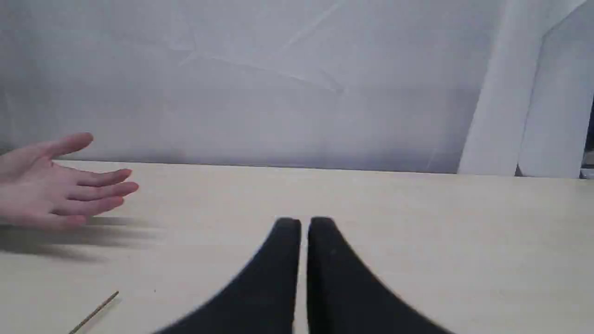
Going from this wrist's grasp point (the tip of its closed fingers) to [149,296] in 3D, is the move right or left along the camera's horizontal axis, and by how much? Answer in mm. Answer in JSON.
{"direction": "left", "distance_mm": 147}

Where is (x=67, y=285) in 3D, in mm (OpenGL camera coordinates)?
(-229, -129, -416)

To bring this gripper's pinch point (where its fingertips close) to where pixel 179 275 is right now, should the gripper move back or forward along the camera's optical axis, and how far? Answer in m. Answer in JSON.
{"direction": "forward", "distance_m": 0.318}

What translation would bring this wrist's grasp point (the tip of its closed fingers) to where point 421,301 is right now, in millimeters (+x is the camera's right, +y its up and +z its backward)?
(121, -118, -296)

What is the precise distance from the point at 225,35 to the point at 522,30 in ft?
1.41

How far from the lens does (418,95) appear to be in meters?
0.66

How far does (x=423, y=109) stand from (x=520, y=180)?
0.21 metres

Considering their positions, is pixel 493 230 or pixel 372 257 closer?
pixel 372 257

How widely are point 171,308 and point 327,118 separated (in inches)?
15.39

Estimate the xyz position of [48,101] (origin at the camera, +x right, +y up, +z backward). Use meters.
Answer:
(-0.401, 0.090, -0.674)

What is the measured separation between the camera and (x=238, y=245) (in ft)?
1.62

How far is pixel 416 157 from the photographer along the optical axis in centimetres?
70.5

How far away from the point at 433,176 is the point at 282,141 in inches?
10.28

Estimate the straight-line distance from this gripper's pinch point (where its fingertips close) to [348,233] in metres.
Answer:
0.42

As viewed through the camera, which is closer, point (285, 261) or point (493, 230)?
point (285, 261)

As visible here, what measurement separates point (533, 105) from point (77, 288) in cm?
65.5

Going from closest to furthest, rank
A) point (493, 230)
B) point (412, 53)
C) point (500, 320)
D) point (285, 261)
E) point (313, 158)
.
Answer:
1. point (285, 261)
2. point (500, 320)
3. point (493, 230)
4. point (412, 53)
5. point (313, 158)

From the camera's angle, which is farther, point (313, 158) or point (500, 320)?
point (313, 158)

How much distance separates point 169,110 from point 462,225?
476 millimetres

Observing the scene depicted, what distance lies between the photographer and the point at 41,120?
68.8 cm

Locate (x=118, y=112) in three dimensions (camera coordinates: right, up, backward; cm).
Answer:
(-29.3, 7.3, -68.1)

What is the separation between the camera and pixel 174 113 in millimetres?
681

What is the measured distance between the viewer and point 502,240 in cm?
52.5

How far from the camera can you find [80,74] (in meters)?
0.66

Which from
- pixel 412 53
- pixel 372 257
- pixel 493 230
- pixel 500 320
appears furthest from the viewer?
pixel 412 53

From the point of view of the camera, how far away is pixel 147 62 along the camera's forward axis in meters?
0.65

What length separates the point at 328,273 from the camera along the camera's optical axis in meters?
0.08
